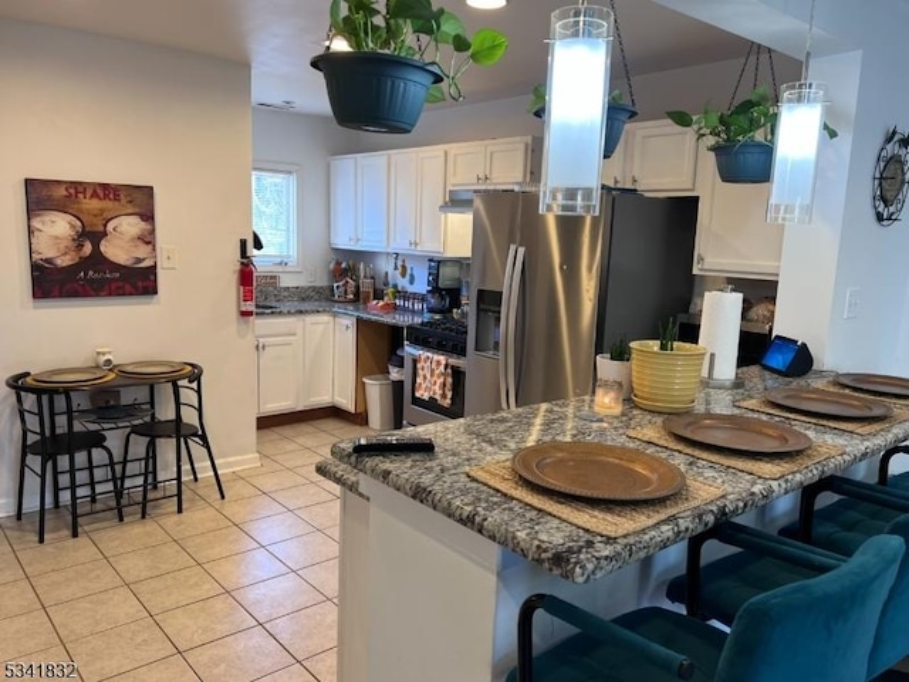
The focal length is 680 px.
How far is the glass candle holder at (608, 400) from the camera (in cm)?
192.6
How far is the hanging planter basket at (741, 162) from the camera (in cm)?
240.0
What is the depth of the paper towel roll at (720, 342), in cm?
228.1
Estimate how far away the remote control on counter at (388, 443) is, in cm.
150.1
